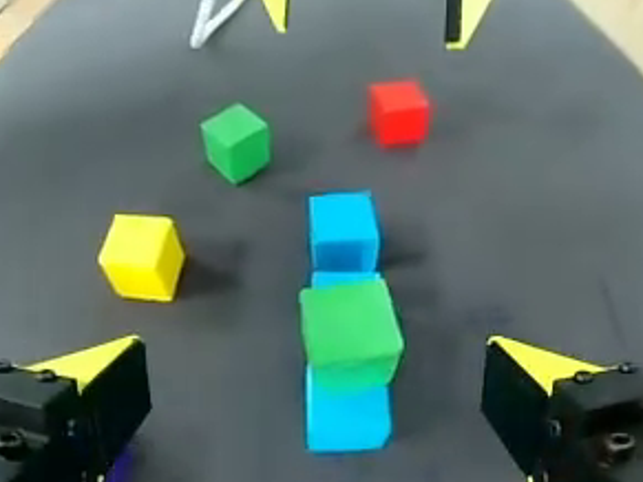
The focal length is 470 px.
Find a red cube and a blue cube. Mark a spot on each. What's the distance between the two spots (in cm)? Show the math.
Red cube: at (398, 109), depth ≈ 28.7 cm
Blue cube: at (345, 239), depth ≈ 21.3 cm
Difference across the image ≈ 8.0 cm
Depth difference = 28.7 - 21.3 = 7.4 cm
Distance = √(difference across the image² + depth difference²) = √(8.0² + 7.4²) = 10.9 cm
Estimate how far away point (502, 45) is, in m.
0.41
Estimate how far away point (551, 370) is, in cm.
8.0
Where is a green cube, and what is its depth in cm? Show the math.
Pixel: (237, 135)
Opposite edges: (221, 114), (255, 173)
Apparent size = √((255 - 221)² + (173 - 114)²) = 68 px
Physical size ≈ 4.1 cm
Distance = focal length · physical size / apparent size = 470 · 4.1 / 68 = 28.3 cm
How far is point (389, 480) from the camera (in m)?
0.16
